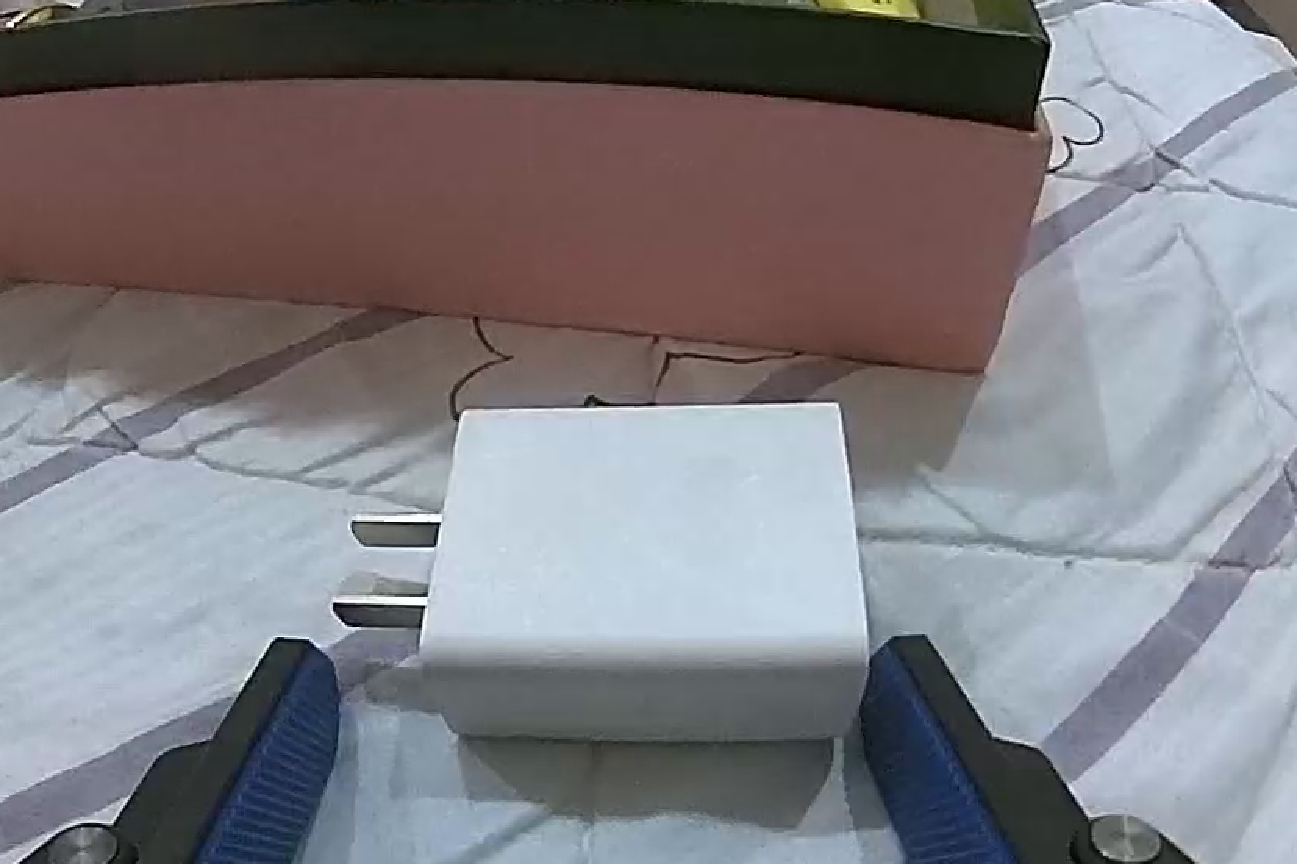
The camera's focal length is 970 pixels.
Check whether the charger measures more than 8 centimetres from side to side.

no

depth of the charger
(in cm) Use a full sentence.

The distance between the camera and the charger comes out to 10.5 centimetres.

